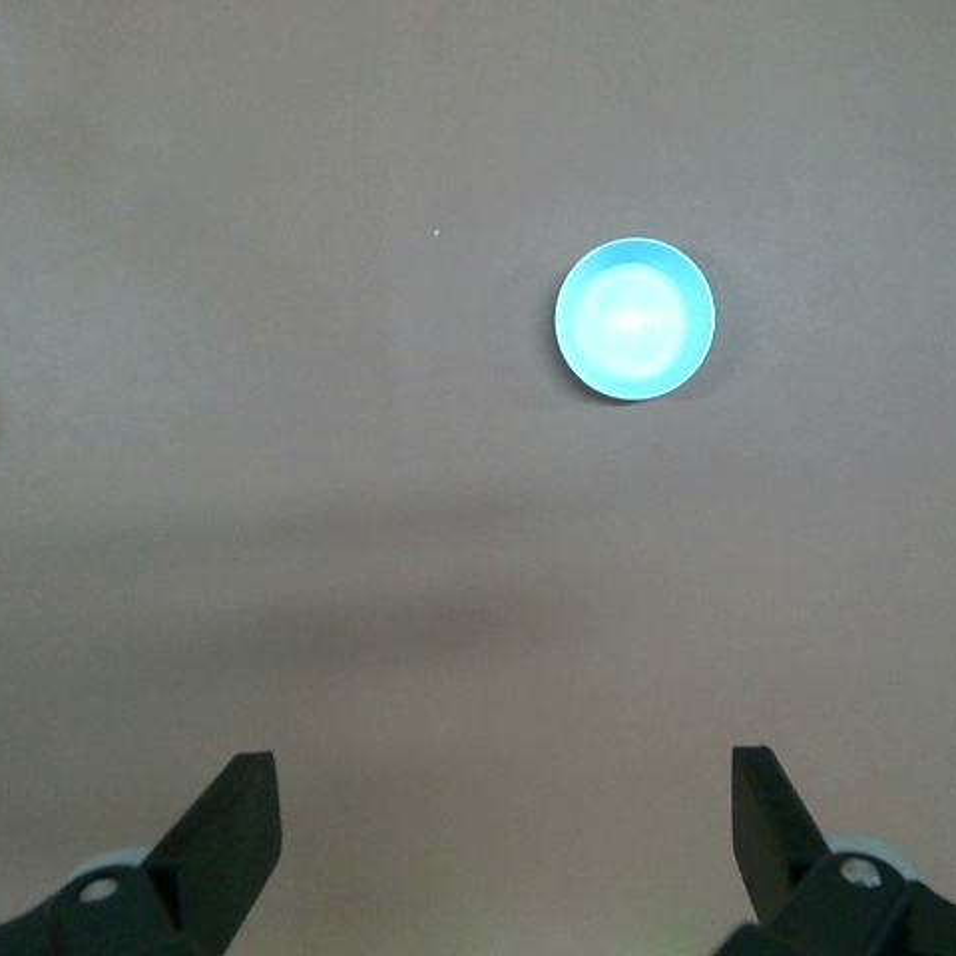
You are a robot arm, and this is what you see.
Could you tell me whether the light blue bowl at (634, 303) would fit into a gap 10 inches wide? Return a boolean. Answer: True
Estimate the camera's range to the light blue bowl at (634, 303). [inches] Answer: About 24.1 inches.
